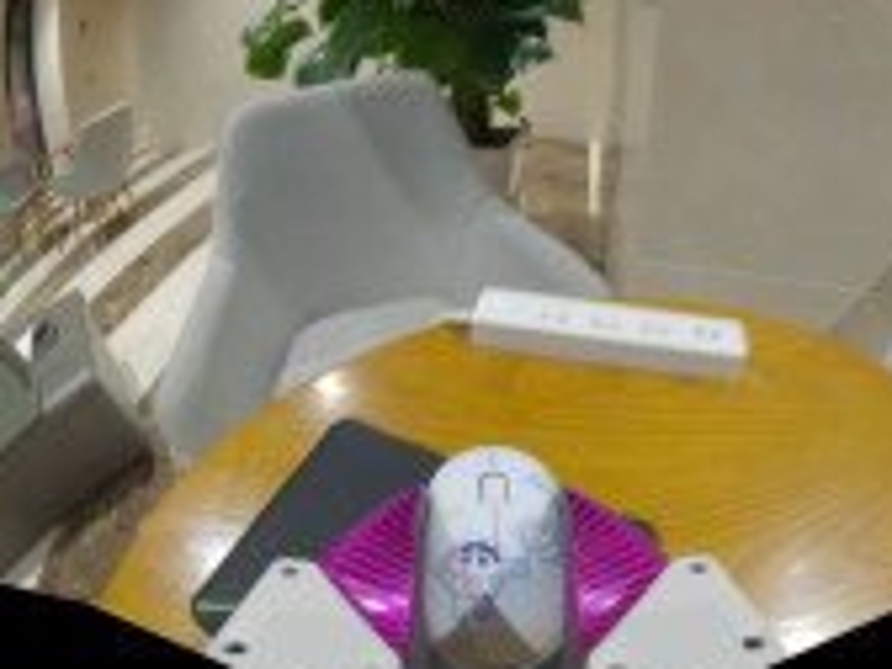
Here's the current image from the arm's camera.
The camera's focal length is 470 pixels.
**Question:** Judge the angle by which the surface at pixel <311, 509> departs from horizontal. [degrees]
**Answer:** Approx. 1 deg.

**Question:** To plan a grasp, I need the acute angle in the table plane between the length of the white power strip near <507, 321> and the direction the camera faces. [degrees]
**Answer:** Approx. 68 deg.

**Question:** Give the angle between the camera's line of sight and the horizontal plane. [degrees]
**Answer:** Approx. 41 deg.

